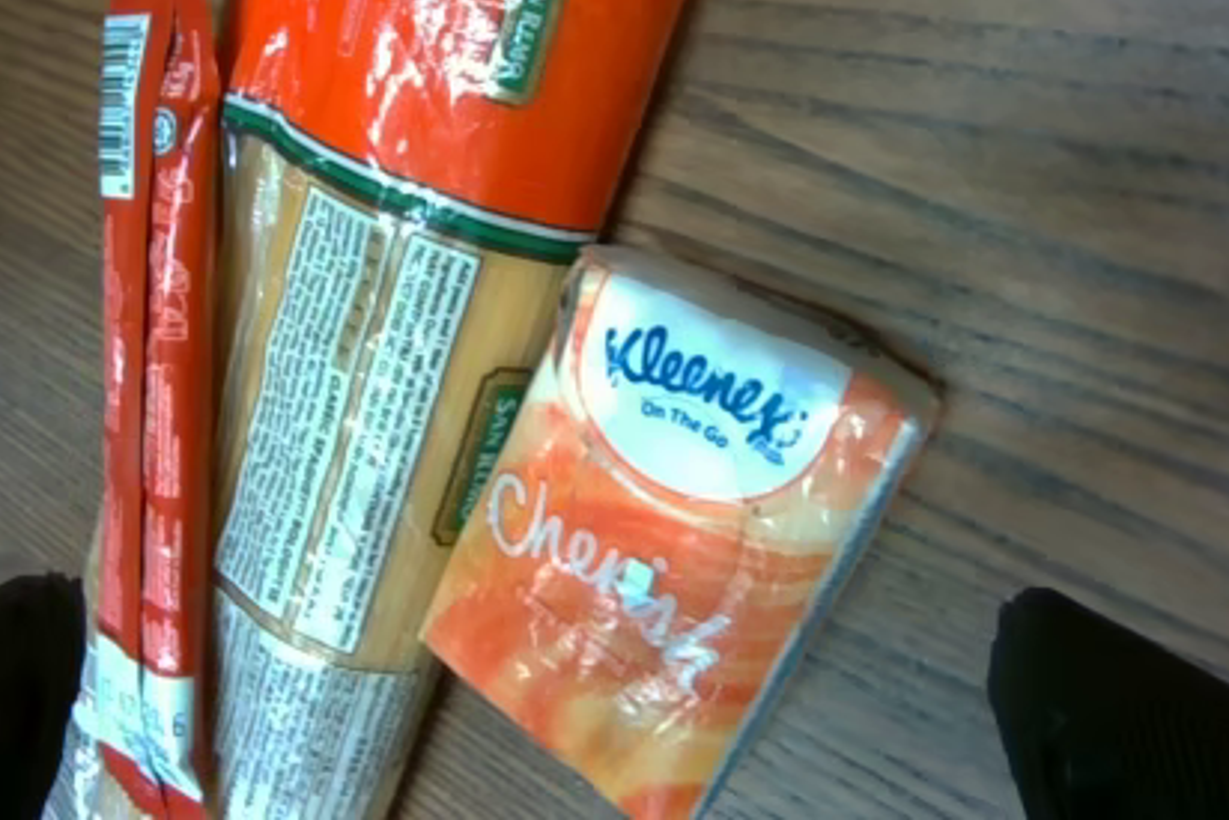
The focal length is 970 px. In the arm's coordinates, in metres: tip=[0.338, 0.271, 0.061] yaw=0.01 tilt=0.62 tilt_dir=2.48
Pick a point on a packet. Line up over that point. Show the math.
Packet: at (720, 427)
Spot straight below the gripper: (685, 525)
Offset right in the image ≈ 0.004 m
Offset up in the image ≈ 0.014 m
Image right, in the arm's axes = (cos(yaw), sin(yaw)) = (cos(0.01), sin(0.01)) = (1.000, 0.010)
Image up, in the arm's axes = (-sin(yaw), cos(yaw)) = (-0.010, 1.000)
Move = offset right * image right + offset up * image up = 0.004 * (1.000, 0.010) + 0.014 * (-0.010, 1.000) = (0.004, 0.014) m
Goal = tip + move = (0.338, 0.271) + (0.004, 0.014) = (0.342, 0.285) m
Length of the move = sqrt(0.004^2 + 0.014^2) = 0.015 m
Lined up to begin with (within 0.02 m)? 0.015 < 0.02, so yes
